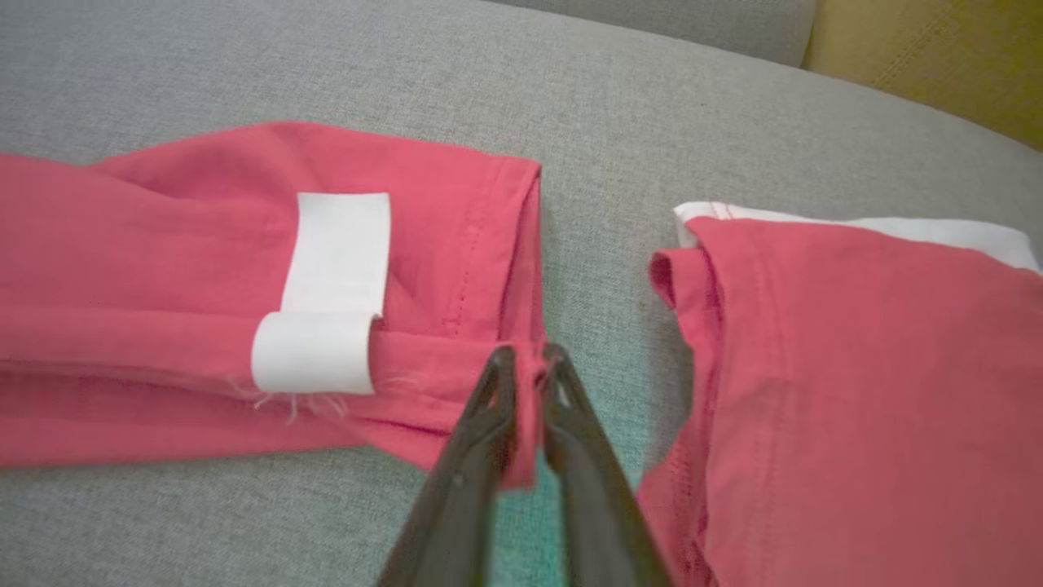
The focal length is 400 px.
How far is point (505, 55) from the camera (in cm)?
19.4
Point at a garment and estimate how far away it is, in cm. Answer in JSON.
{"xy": [163, 244], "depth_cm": 11.5}
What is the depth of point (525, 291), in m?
0.12
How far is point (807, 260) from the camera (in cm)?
11.6
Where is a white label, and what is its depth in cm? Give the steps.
Location: (334, 293)
Edges: (284, 287), (383, 300)
Span in pixels = √((383 − 284)² + (300 − 287)²) = 100 px
Actual span ≈ 2.8 cm
Depth = focal length × actual span ÷ span in pixels = 400 × 2.8 ÷ 100 = 11.2 cm
